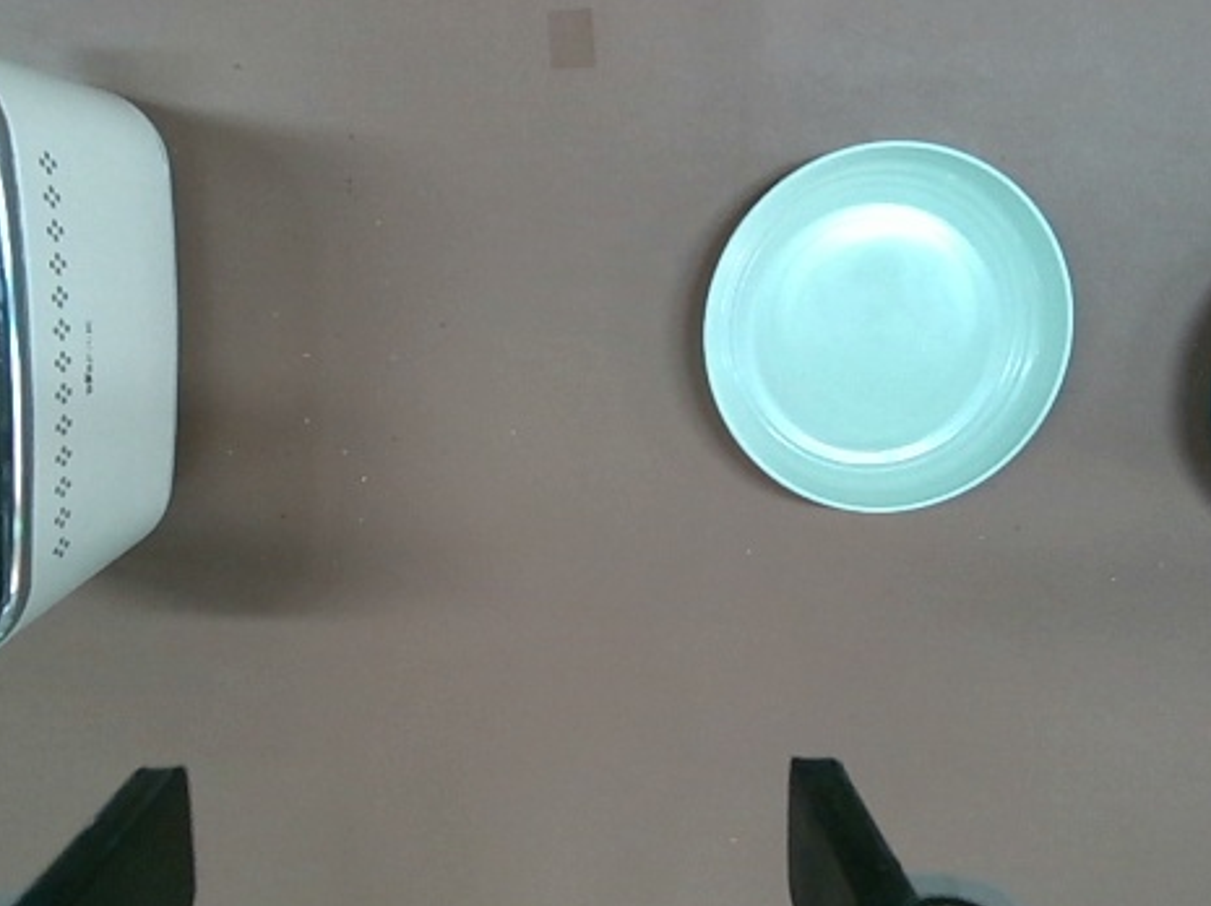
Query: After spinning the image half a turn, is the toaster on the left-hand side?
Result: no
Query: Which image direction, left or right, takes a centred tool away from the toaster?
Result: right
